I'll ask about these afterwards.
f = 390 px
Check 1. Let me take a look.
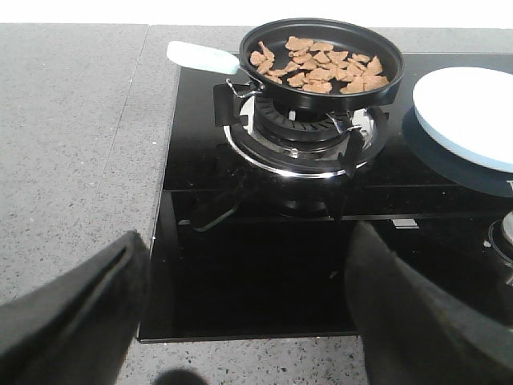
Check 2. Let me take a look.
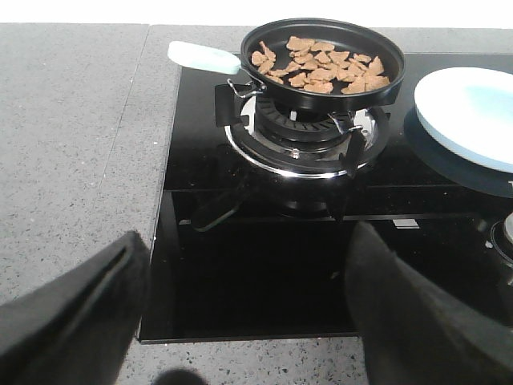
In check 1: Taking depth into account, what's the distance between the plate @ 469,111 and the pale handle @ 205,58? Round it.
The distance is about 13 inches.
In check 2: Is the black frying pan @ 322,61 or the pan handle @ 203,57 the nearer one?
I'd say the pan handle.
